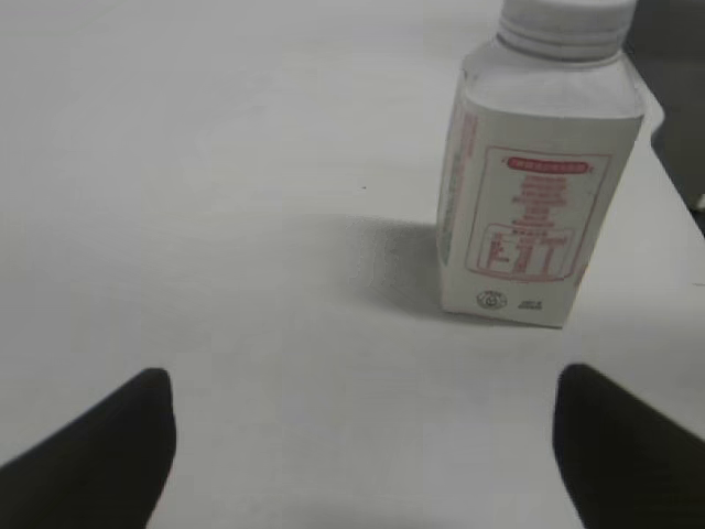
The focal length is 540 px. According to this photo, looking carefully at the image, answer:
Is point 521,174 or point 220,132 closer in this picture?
point 521,174

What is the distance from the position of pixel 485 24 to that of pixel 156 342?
1.378 ft

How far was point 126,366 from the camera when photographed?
0.185 meters

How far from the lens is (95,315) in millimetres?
200

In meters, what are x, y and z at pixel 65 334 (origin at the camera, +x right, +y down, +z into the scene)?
(-0.101, 0.031, 0.193)

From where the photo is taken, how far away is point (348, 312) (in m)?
0.210

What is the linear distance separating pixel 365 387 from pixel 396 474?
3.1 centimetres

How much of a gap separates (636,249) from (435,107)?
158mm

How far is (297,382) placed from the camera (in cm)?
18.4

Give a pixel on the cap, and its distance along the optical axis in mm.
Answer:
(567, 20), 150 mm

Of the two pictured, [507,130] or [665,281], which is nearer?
[507,130]

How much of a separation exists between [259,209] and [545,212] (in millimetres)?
133

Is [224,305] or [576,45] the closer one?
[576,45]

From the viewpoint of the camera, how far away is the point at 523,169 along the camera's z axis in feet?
0.551

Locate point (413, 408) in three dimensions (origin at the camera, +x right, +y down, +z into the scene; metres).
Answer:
(0.020, 0.053, 0.179)

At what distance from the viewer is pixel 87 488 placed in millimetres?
76

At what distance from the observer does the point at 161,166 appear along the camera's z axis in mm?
280

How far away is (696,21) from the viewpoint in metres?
0.703
